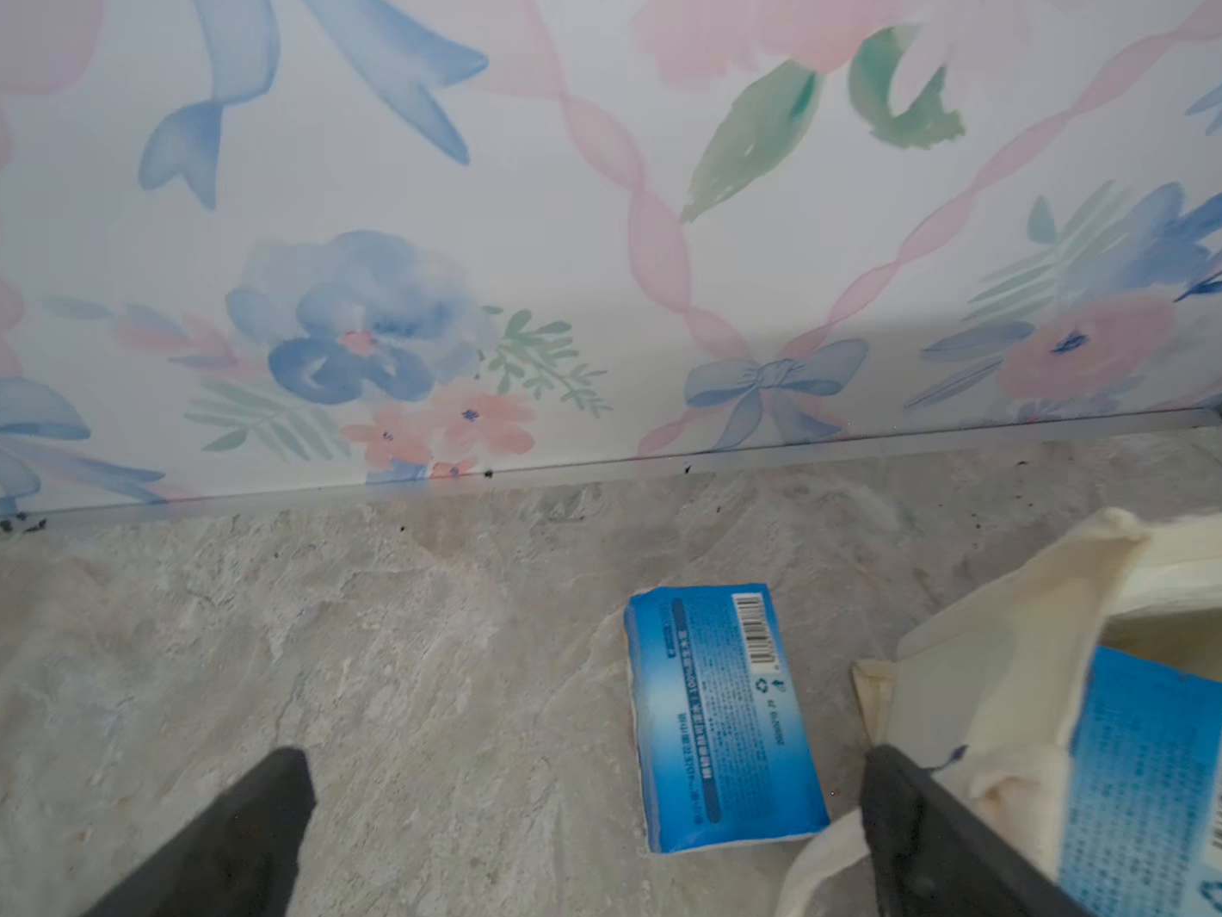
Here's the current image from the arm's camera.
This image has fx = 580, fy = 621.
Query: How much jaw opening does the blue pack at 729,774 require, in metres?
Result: 0.093 m
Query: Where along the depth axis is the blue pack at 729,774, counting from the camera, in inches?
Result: 12.3 in
